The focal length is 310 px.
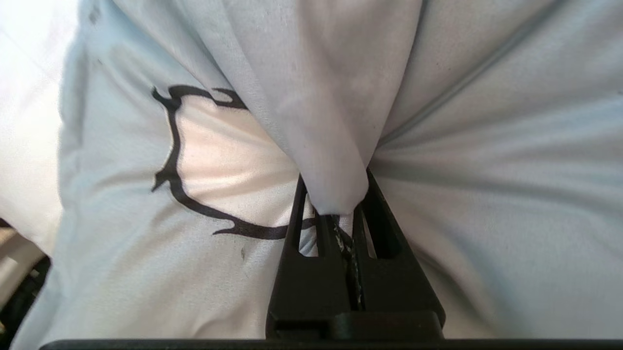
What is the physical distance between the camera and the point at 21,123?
9.31 inches

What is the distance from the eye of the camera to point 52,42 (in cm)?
22.8

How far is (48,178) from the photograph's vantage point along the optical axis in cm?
24.0

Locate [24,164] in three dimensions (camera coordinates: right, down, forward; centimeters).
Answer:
(-22.4, -0.9, 24.2)

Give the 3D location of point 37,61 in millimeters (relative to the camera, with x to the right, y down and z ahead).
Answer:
(-203, -85, 230)

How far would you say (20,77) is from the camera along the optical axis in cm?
23.2

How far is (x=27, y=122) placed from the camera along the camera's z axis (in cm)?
23.6

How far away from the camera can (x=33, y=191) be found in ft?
0.81

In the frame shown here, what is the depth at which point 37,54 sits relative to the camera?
0.23 m

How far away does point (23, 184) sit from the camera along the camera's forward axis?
247 millimetres

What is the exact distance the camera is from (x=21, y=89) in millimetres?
233

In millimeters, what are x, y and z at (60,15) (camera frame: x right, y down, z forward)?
(-183, -117, 226)
